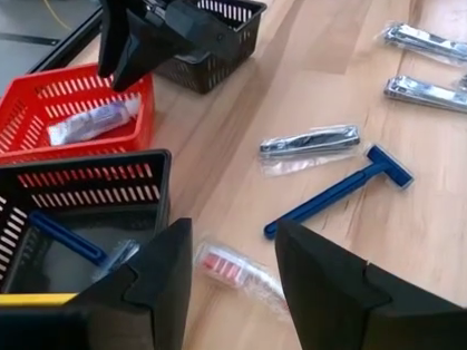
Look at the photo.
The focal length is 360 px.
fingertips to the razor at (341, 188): 0.18 m
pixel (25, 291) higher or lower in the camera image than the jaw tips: lower
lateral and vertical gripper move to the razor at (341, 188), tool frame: right by 0.09 m / down by 0.04 m
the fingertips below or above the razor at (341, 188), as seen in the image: below
